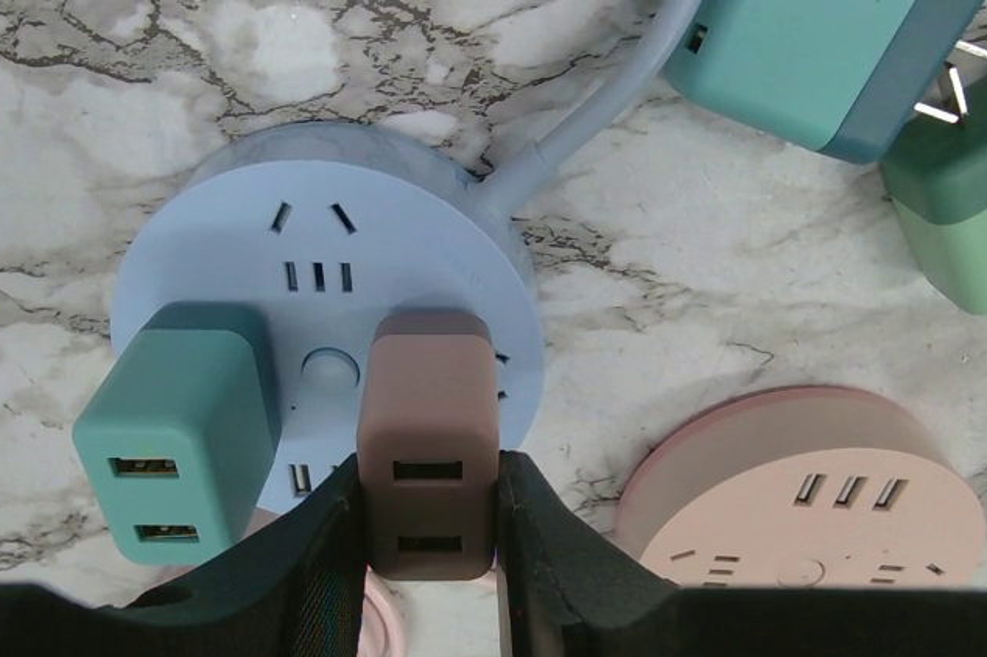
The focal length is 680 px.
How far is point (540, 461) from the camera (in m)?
0.224
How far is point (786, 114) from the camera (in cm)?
13.6
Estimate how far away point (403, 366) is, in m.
0.133
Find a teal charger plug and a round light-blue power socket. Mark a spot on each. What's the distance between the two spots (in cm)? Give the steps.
Teal charger plug: at (175, 428), depth ≈ 12.3 cm
Round light-blue power socket: at (323, 226), depth ≈ 14.7 cm
Gap across the image ≈ 4.8 cm
Depth gap = 14.7 - 12.3 = 2.4 cm
Straight-line distance = √(gap across the image² + depth gap²) = √(4.8² + 2.4²) = 5.4 cm
